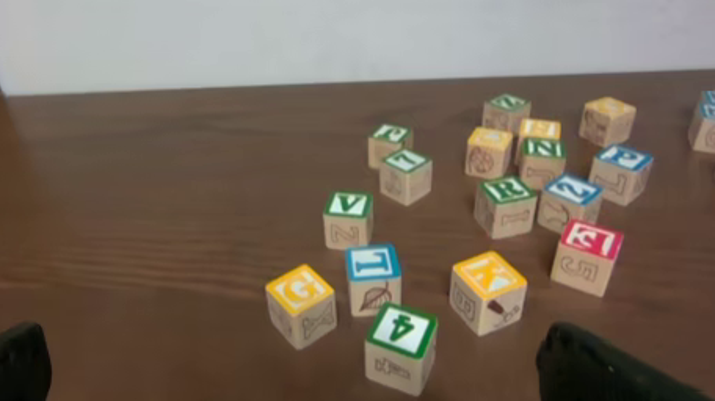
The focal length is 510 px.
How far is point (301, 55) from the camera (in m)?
0.612
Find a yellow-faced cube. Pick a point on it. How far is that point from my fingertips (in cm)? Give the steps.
Where the fingertips would meet: pixel (284, 352), depth ≈ 9.5 cm
Yellow-faced cube: pixel (489, 143), depth ≈ 40.7 cm
Ahead = object depth − fingertip depth = 40.7 − 9.5 = 31.2 cm
Right of the fingertips ≈ 16.1 cm
Down from the fingertips ≈ -5.7 cm
Straight-line distance = √(ahead² + right² + down²) = √(31.2² + 16.1² + (-5.7)²) = 35.6 cm
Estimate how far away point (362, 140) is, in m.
0.493
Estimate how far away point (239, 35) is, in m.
0.611
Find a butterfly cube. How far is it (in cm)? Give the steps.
Location: (405, 328)
Opposite edges: (388, 385), (413, 311)
Size in the image = √((413 − 388)² + (385 − 311)²) = 78 px
Physical size ≈ 4.0 cm
Depth = focal length × physical size / size in the image = 510 × 4.0 / 78 = 26.2 cm
